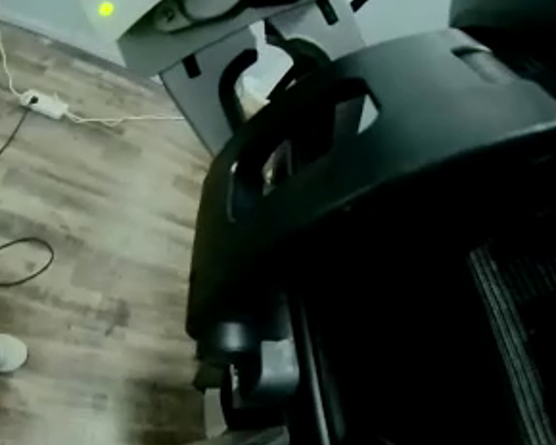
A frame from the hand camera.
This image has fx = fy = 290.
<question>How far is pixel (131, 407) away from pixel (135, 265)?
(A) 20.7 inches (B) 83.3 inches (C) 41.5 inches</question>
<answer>A</answer>
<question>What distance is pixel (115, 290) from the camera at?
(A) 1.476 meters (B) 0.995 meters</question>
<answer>B</answer>
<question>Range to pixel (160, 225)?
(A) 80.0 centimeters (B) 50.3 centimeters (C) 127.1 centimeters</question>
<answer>C</answer>
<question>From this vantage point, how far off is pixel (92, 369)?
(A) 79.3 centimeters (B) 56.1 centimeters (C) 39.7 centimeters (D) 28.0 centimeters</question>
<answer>A</answer>
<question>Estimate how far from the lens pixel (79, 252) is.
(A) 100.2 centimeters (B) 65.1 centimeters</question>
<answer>A</answer>
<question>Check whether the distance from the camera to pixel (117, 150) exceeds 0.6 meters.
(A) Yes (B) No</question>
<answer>A</answer>
